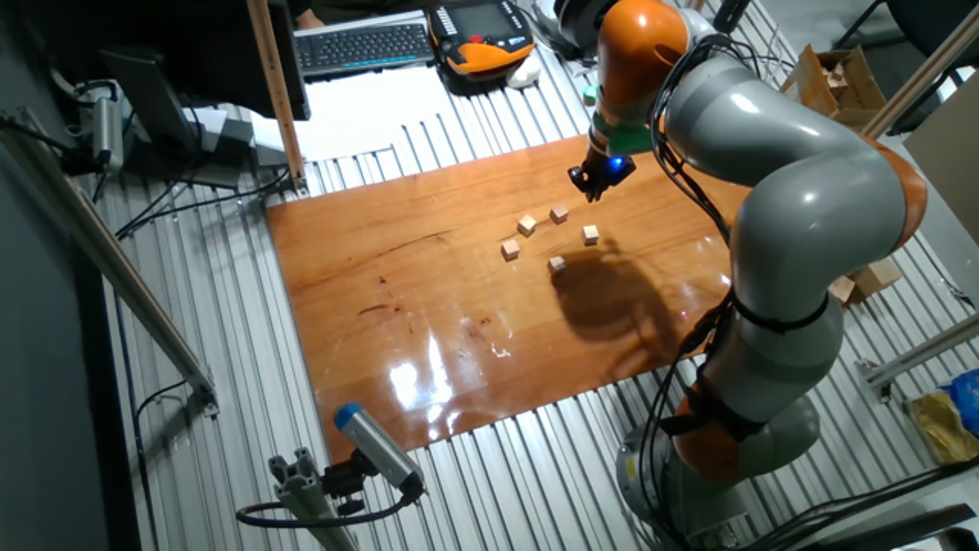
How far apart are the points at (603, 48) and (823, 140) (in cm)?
35.4
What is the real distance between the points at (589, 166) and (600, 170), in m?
0.023
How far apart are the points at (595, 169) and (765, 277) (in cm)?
54.5
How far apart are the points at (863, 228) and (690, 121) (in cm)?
25.1
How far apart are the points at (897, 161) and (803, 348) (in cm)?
23.3
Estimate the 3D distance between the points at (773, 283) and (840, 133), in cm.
20.1
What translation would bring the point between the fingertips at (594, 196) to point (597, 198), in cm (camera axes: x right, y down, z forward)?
0.4, 0.4, -1.2
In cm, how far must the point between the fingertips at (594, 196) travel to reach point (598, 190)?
3.4
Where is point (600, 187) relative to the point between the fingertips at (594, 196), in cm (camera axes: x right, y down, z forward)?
0.6, -1.3, -3.5
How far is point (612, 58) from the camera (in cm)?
100.1
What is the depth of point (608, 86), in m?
1.054
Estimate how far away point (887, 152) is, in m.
0.771
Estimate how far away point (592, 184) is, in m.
1.298
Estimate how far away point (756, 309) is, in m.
0.812
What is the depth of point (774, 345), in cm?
83.9
